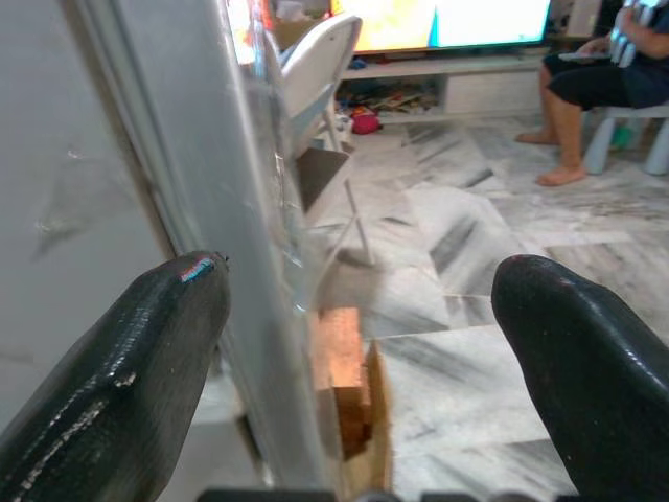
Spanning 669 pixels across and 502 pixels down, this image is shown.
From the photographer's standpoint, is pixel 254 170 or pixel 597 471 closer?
pixel 597 471

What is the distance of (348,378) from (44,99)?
0.732 metres

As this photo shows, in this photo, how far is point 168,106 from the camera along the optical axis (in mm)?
143

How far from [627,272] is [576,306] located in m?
1.453

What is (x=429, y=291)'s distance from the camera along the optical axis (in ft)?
4.064

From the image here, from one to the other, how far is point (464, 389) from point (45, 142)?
3.226 feet

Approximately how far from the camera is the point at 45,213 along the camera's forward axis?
0.508 feet

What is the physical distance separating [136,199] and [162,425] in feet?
0.371

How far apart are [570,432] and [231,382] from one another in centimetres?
18.7

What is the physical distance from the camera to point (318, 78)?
34.61 inches

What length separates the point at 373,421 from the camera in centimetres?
88.4

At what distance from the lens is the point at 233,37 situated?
14.9cm

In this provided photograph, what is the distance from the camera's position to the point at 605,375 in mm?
65

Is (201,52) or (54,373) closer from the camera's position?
(54,373)

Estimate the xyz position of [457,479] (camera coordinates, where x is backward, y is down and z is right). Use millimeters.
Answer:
(-826, 443, 232)

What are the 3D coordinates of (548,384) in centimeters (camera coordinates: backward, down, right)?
(-8.1, 2.5, 4.0)

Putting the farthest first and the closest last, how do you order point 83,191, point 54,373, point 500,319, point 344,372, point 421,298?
point 421,298 > point 344,372 > point 83,191 > point 500,319 > point 54,373

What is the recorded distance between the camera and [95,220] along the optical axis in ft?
0.525

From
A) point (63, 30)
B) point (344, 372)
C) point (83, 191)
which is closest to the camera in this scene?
point (63, 30)

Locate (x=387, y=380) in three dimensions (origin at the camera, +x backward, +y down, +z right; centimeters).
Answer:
(-100.4, 30.4, 11.7)

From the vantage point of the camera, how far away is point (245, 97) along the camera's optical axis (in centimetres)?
15.6

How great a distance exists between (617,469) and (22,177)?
0.590 feet

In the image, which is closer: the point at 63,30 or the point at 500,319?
the point at 500,319
